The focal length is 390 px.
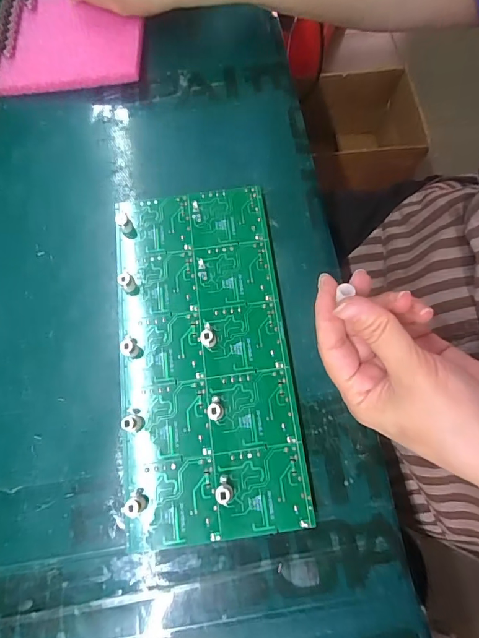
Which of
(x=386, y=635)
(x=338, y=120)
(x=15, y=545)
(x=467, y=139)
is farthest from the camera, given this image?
(x=467, y=139)

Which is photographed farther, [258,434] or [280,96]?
[280,96]

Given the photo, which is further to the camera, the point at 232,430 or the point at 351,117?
the point at 351,117

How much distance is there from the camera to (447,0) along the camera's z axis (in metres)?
0.292

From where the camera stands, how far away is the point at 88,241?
0.297 meters

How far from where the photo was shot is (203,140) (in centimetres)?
31.5

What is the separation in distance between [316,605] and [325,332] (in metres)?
0.152

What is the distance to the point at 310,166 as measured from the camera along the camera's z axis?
0.308 meters

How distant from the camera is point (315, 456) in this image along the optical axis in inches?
9.69

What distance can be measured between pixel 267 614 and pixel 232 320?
0.553 feet

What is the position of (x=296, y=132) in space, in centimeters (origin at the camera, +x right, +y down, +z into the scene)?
(4.8, -15.6, 31.7)

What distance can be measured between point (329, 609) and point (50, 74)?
0.434 meters

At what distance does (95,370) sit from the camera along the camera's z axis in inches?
10.56

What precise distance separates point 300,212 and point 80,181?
0.582ft

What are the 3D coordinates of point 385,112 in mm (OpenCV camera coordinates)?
(410, -578, 1058)

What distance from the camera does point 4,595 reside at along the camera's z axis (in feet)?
0.768

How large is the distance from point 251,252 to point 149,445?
14.3 centimetres

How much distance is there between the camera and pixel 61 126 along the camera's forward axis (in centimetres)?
32.7

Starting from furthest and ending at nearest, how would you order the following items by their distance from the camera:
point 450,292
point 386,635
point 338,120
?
point 338,120
point 450,292
point 386,635

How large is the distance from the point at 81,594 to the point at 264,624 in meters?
0.104

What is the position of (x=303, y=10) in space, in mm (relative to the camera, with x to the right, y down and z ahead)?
(54, -260, 317)

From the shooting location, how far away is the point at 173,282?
0.273 metres

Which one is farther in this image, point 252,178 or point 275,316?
point 252,178
